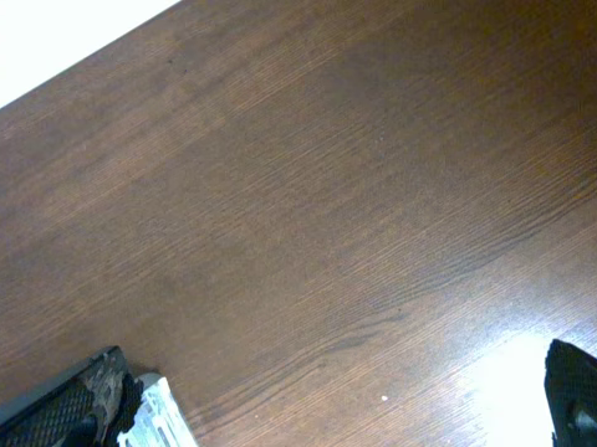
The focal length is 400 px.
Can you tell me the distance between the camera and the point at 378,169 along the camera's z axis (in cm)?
42.4

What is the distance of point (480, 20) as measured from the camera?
16.84 inches

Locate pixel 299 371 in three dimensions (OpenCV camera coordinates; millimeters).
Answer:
(1, 153, 415)

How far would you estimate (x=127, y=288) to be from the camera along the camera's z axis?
43.6cm

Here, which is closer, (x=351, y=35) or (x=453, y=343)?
(x=453, y=343)

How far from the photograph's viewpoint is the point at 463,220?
16.24 inches

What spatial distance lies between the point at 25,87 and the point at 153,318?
292mm

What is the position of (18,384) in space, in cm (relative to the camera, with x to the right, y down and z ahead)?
(-29.4, 16.9, 43.8)

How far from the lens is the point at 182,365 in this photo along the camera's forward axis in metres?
0.425

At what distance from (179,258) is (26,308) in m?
0.173

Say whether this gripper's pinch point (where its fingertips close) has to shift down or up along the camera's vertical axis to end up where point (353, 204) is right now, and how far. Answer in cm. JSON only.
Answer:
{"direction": "up", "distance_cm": 5.5}

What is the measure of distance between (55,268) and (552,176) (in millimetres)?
538

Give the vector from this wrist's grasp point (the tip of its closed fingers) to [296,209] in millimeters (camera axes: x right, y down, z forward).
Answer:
(-6, -50, 333)

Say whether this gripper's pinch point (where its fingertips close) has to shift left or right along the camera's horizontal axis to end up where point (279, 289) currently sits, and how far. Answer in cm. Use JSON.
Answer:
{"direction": "left", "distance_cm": 2.5}

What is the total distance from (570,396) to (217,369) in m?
0.387

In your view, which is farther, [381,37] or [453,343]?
[381,37]

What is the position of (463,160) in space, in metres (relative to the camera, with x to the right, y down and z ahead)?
(0.175, -0.066, 0.417)

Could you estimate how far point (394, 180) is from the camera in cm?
42.2

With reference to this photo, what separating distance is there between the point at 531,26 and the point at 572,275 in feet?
0.891

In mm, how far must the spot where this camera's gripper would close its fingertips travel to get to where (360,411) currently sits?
354

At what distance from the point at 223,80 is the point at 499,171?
1.027ft

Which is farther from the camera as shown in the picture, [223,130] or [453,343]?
[223,130]

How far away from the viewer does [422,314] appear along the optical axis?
0.409 m

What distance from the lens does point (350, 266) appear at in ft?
1.373

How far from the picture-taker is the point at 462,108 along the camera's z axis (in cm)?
42.2
